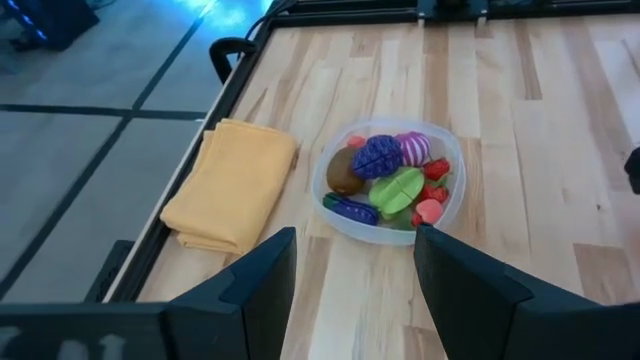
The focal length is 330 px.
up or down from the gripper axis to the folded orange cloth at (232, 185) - down
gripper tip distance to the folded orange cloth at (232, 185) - 35.4 centimetres
